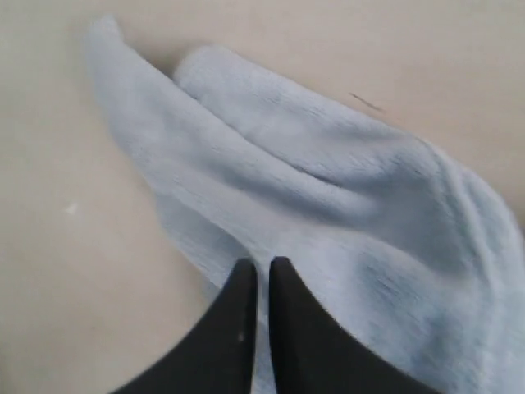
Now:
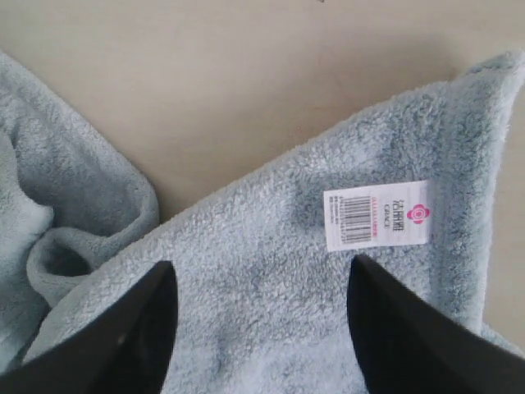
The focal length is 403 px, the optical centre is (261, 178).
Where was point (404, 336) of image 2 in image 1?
on the gripper
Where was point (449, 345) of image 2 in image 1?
on the gripper
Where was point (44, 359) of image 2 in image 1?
on the gripper
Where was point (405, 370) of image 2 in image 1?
on the gripper
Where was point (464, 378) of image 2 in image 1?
on the gripper
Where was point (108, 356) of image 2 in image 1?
on the gripper
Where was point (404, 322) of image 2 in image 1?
on the gripper
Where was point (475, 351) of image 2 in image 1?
on the gripper
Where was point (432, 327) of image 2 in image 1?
on the gripper
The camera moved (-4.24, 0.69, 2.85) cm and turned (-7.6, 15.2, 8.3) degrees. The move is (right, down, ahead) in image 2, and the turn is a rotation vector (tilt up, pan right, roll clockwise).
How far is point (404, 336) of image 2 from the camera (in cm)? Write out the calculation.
In image 1: it moves with the camera, so can't triangulate
Estimated depth ~ 7.9 cm
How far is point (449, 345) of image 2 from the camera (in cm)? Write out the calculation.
In image 1: it moves with the camera, so can't triangulate
Estimated depth ~ 7.3 cm
